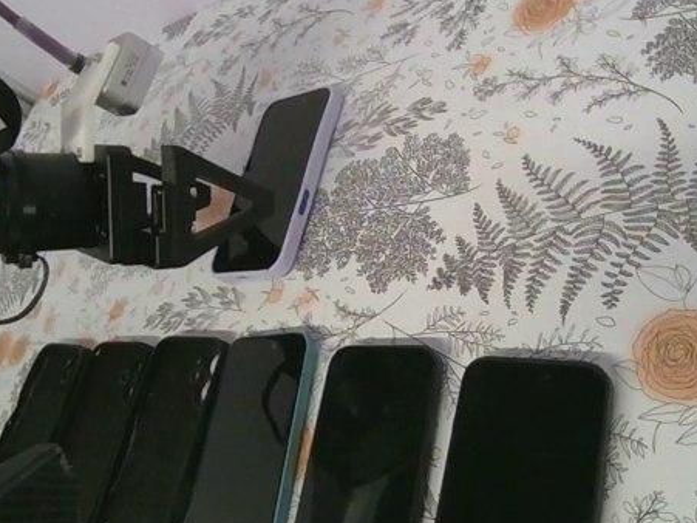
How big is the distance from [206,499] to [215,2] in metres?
0.513

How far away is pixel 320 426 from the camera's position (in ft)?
1.161

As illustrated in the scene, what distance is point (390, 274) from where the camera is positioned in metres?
0.382

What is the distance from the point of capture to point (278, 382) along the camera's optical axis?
386 millimetres

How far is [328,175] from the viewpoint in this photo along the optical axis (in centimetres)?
45.6

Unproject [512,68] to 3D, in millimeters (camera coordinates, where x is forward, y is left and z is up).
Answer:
(392, -99, 116)

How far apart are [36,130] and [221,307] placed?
1.745ft

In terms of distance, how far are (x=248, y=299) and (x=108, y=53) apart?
0.173 meters

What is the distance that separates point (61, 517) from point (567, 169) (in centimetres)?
29.8

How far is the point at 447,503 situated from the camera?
11.47 inches

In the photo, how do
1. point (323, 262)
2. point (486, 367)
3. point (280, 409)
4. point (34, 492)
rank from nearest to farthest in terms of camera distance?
point (34, 492) < point (486, 367) < point (280, 409) < point (323, 262)

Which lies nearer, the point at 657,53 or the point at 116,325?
the point at 657,53

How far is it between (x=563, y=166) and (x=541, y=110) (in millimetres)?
43

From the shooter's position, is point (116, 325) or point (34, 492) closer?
point (34, 492)

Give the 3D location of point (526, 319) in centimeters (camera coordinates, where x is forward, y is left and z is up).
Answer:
(31.5, -8.6, -2.8)

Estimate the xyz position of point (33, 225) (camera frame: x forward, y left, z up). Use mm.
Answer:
(368, 168, 20)

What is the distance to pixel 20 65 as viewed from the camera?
2.922 ft

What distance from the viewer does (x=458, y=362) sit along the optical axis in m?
0.329

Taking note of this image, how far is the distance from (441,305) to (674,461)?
0.139 m

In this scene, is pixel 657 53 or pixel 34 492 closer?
pixel 34 492

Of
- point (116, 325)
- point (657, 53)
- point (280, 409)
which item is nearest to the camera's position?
point (657, 53)

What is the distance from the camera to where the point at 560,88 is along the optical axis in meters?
0.363

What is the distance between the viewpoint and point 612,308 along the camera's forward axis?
0.951 ft
